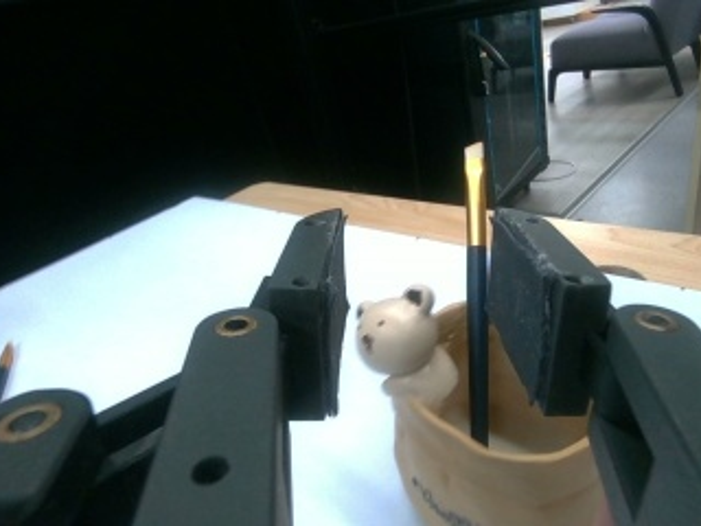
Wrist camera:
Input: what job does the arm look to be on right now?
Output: Putting a brush in a cup, or taking it out
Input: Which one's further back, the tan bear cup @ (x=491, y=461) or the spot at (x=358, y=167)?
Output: The spot at (x=358, y=167)
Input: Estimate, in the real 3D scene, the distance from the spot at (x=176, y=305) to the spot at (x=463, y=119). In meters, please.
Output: 1.270 m
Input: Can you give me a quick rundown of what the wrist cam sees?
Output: Two dark gripper fingers are open over a tan cup with a small bear figure on its rim, and a dark-handled brush stands in the cup. The cup is on a white surface with a wooden edge behind it. The background is mostly dark on the left, with a grey chair at the upper right.
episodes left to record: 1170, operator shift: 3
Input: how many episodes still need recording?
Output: 1170 episodes
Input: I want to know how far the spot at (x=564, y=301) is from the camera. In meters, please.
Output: 0.072 m
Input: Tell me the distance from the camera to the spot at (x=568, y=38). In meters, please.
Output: 2.887 m
